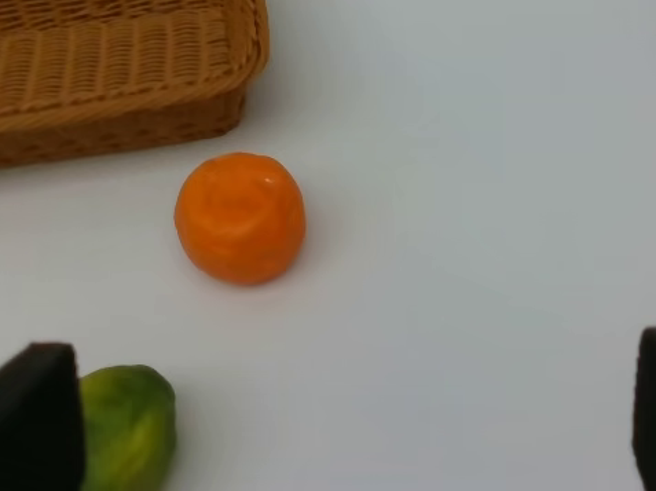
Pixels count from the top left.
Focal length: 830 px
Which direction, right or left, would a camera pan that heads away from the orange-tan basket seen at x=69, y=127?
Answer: Right
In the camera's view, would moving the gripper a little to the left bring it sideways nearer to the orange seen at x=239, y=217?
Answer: Yes
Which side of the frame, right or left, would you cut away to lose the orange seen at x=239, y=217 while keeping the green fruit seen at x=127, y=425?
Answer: Right
